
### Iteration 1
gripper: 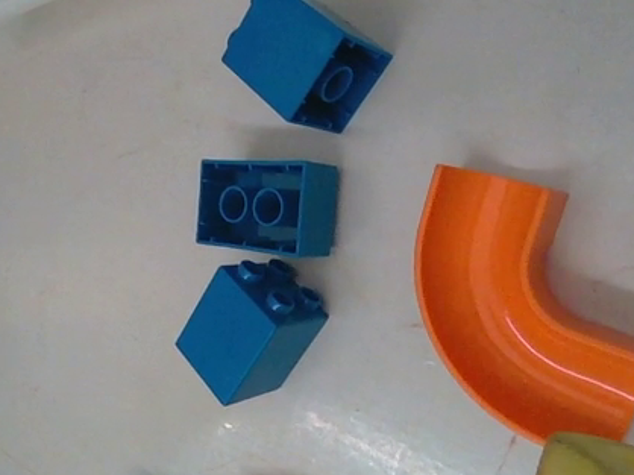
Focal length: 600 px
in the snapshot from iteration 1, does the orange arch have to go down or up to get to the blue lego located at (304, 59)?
up

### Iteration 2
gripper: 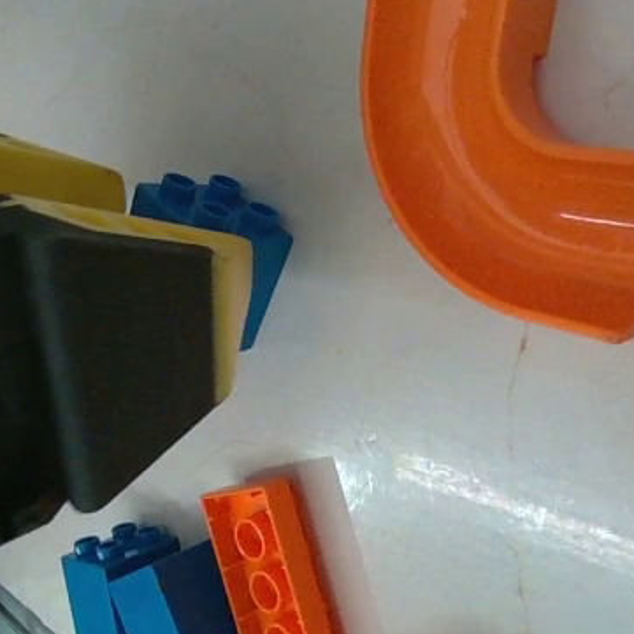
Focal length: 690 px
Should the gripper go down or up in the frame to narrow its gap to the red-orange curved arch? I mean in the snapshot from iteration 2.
up
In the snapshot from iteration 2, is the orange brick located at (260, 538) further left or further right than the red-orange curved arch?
left
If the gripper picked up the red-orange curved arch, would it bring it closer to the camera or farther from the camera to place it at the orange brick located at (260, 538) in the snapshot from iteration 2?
farther
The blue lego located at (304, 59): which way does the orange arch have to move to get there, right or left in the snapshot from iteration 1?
left
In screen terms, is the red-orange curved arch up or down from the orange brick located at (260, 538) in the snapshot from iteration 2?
up
